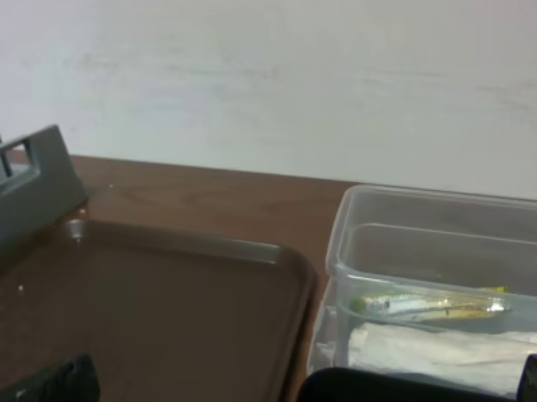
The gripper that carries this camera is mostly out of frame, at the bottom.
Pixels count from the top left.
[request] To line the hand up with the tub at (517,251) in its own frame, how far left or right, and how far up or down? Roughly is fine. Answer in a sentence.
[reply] It's 7 inches to the right and 3 inches down in the gripper's frame.
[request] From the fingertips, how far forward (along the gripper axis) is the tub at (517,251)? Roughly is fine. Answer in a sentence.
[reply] The approach depth from the fingertips to the tub at (517,251) is about 9 inches.
